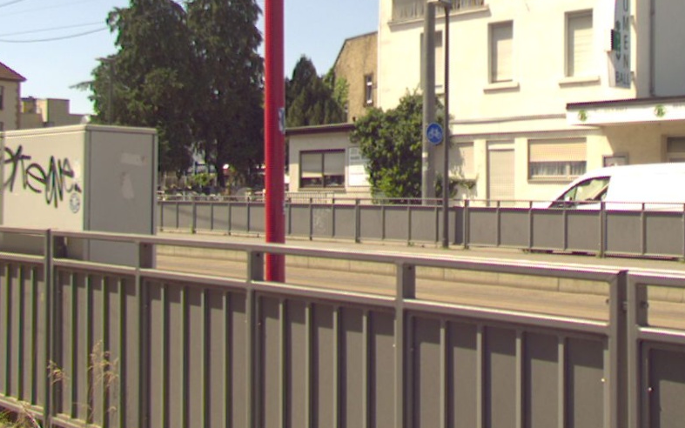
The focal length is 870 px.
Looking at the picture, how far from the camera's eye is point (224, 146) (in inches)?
1990

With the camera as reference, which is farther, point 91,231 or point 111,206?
point 111,206

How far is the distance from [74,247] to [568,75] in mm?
24921

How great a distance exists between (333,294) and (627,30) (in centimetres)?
1669

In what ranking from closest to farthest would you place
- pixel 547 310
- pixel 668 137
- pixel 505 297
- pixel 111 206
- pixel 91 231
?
pixel 91 231, pixel 111 206, pixel 547 310, pixel 505 297, pixel 668 137

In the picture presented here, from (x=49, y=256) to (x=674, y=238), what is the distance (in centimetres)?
1138

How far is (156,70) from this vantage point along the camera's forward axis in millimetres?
48312

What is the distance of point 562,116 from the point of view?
26862 millimetres

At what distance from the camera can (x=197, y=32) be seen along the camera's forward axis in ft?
166

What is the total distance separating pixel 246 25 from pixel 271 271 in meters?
37.6

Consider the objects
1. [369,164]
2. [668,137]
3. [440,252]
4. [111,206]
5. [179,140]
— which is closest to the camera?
[111,206]

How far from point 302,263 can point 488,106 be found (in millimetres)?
15386

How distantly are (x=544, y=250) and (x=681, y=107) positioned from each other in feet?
30.9

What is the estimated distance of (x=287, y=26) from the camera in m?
3.26

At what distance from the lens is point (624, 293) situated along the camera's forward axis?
11.1m

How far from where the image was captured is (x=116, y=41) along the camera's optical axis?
4864 centimetres

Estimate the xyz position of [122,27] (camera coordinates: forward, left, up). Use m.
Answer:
(48.66, 12.15, 10.11)

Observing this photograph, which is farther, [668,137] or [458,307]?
[668,137]

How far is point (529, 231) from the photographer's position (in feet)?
50.1

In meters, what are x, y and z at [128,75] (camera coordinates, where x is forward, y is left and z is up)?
(48.08, 11.63, 7.41)

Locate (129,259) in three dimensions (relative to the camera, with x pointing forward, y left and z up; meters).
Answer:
(4.07, 0.97, -0.20)

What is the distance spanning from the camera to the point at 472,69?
29.4m
